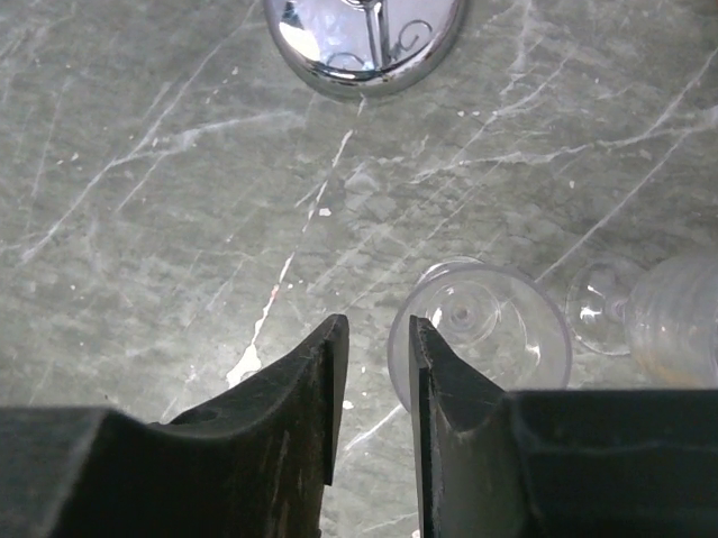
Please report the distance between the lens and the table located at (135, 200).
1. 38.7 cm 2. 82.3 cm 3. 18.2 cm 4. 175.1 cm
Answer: 1. 38.7 cm
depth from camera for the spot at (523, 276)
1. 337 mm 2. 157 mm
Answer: 1. 337 mm
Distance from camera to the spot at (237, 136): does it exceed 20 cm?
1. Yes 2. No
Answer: 1. Yes
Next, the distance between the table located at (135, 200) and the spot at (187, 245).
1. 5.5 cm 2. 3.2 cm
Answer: 1. 5.5 cm
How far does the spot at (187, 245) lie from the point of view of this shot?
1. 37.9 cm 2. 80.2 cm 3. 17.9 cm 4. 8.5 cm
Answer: 1. 37.9 cm
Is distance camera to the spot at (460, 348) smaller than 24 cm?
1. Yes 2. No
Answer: 2. No
